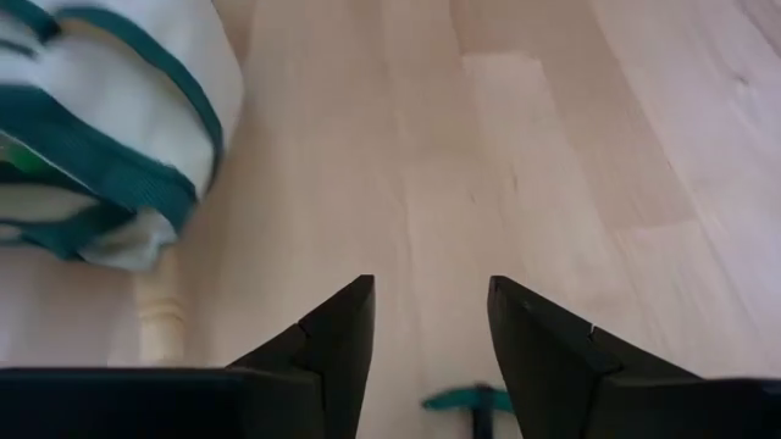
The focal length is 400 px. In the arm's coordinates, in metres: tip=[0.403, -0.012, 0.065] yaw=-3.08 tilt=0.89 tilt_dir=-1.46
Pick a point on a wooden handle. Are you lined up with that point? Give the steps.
Wooden handle: at (155, 285)
Spot straight below the gripper: (426, 351)
Offset right in the image ≈ -0.121 m
Offset up in the image ≈ 0.026 m
Image right, in the arm's axes = (cos(yaw), sin(yaw)) = (cos(-3.08), sin(-3.08)) = (-0.998, -0.062)
Image up, in the arm's axes = (-sin(yaw), cos(yaw)) = (0.062, -0.998)
Move = offset right × image right + offset up × image up = -0.121 × (-0.998, -0.062) + 0.026 × (0.062, -0.998) = (0.122, -0.018) m
New position = tip + move = (0.403, -0.012) + (0.122, -0.018) = (0.525, -0.030) m
Length of the move = √(0.122² + (-0.018)²) = 0.123 m
Lined up (within 0.02 m)? 0.123 ≥ 0.02, so no
